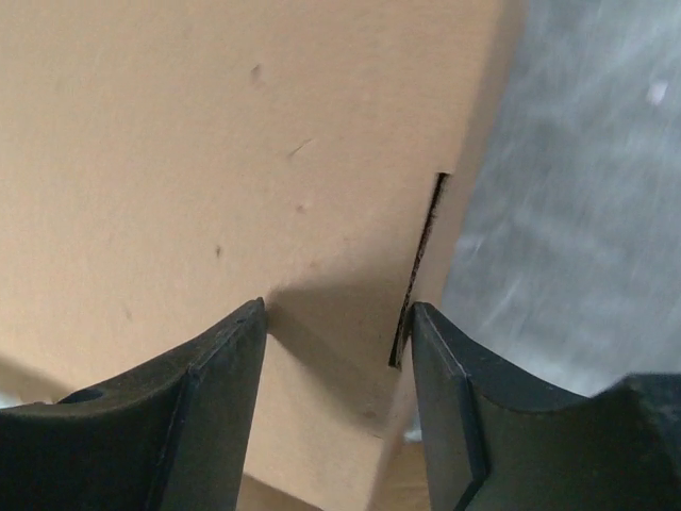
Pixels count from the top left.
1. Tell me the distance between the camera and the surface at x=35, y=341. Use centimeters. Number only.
19.5
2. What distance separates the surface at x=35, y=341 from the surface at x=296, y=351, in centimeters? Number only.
11.8
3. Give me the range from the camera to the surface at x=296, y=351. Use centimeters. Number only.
15.6
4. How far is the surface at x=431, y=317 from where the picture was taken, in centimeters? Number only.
12.2
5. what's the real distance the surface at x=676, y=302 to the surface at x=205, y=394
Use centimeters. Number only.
16.8
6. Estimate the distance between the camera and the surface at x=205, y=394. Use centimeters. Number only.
9.0
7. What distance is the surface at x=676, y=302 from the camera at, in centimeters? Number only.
16.5
